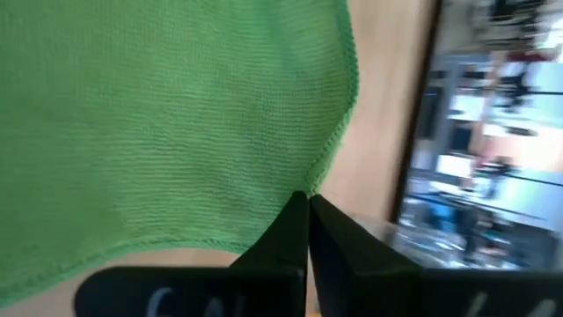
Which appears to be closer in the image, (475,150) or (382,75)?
(382,75)

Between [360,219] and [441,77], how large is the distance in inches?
117.77

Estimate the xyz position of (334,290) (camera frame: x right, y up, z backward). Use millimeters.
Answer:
(14, -36, -78)

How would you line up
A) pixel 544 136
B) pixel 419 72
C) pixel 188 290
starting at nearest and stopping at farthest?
pixel 188 290
pixel 419 72
pixel 544 136

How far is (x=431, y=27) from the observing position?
454mm

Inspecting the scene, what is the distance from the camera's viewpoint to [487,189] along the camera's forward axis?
2.769m

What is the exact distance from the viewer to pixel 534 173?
255.3 cm

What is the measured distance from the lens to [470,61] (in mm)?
2725

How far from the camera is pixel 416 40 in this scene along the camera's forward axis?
0.418 metres

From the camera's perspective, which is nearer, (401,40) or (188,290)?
(188,290)

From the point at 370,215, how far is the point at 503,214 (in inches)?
124.22

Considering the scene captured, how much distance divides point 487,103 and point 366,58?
301.4cm

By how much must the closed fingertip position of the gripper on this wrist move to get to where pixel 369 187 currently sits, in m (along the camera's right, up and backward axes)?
(0.103, -0.017, -0.261)

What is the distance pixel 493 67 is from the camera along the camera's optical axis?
2.658 meters

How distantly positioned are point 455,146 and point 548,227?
1.055 metres

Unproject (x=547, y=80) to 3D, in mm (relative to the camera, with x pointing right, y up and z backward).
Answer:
(2322, 688, -2483)

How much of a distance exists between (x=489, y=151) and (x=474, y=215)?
25.62 inches

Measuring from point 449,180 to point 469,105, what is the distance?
2.505 feet

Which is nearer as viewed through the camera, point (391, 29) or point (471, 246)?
point (391, 29)

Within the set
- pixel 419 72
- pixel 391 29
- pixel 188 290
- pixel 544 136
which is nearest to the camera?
pixel 188 290

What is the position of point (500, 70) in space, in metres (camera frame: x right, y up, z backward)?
(2.024, 0.820, -2.632)

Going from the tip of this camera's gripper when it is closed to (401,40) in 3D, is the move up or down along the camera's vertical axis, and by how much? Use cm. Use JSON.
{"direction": "up", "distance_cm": 17.1}

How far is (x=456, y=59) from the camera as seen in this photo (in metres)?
2.770

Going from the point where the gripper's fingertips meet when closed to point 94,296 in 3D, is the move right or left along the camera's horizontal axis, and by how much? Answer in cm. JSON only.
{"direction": "left", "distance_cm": 3.5}

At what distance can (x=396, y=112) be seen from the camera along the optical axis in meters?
0.402

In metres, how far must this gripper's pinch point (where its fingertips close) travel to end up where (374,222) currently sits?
0.331

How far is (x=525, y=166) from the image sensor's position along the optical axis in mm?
2579
